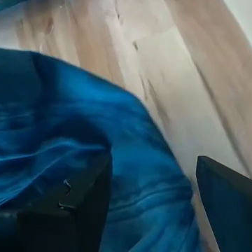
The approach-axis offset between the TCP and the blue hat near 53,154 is 3.9 centimeters.
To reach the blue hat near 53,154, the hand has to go left.
